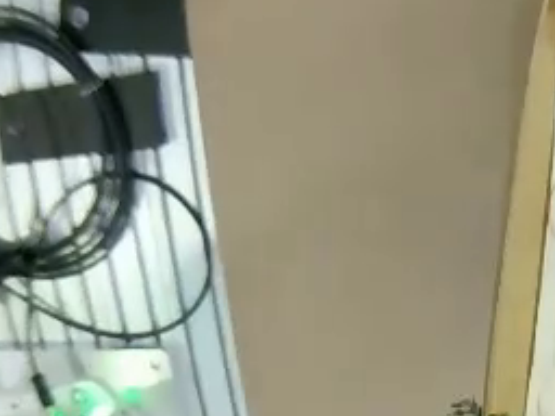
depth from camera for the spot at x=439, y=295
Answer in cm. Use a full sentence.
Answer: From the viewpoint of this photo, the spot at x=439, y=295 is 44.6 centimetres away.
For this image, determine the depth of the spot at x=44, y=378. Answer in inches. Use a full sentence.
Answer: The range from the camera to the spot at x=44, y=378 is 26.7 inches.
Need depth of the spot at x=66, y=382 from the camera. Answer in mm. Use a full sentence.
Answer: From where the picture was taken, the spot at x=66, y=382 is about 680 millimetres away.
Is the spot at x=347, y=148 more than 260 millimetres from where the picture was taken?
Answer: Yes
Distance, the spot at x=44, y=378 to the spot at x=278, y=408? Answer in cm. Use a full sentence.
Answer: The spot at x=278, y=408 lies at a distance from the spot at x=44, y=378 of about 28.2 centimetres.
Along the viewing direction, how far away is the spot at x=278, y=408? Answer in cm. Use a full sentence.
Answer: The distance from the camera to the spot at x=278, y=408 is 49.2 centimetres.
